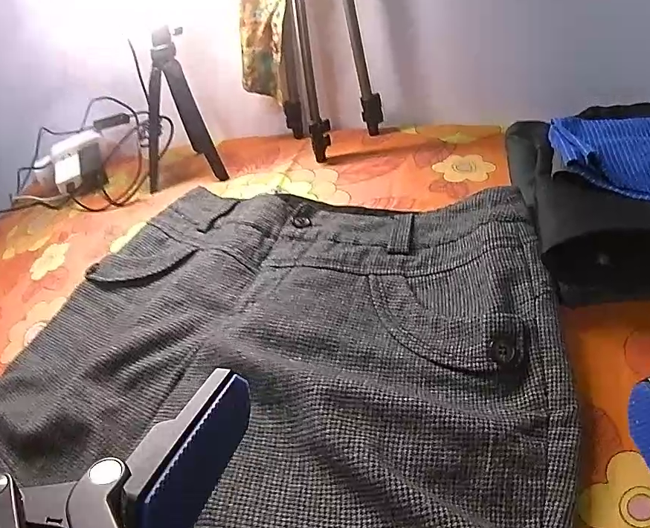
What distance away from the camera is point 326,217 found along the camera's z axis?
0.412m

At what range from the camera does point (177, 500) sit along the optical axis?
7.6cm

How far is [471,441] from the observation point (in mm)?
216

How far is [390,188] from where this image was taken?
1.521ft

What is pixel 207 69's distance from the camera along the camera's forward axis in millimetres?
584

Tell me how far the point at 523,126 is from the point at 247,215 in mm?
312

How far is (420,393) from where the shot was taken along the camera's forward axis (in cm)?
24.9

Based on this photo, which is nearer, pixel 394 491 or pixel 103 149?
pixel 394 491

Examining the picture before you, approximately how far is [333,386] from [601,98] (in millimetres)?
499

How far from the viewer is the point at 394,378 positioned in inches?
10.63

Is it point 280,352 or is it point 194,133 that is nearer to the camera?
point 280,352

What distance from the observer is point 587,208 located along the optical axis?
0.918ft

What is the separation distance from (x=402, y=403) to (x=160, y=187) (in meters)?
0.464

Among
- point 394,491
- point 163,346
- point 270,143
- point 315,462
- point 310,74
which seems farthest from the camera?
point 270,143

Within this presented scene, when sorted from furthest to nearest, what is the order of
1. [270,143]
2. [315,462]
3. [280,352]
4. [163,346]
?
[270,143] → [163,346] → [280,352] → [315,462]

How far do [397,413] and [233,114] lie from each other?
51.8 centimetres

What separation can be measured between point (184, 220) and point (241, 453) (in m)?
0.290

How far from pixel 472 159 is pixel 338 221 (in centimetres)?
19.0

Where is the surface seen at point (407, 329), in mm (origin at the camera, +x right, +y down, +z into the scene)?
(54, 43, 299)

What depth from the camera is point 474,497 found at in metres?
0.202

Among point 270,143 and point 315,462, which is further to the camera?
point 270,143

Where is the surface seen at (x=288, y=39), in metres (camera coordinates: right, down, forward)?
(-0.057, -0.272, 0.516)

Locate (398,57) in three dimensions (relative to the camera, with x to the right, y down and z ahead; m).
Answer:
(0.082, -0.257, 0.525)
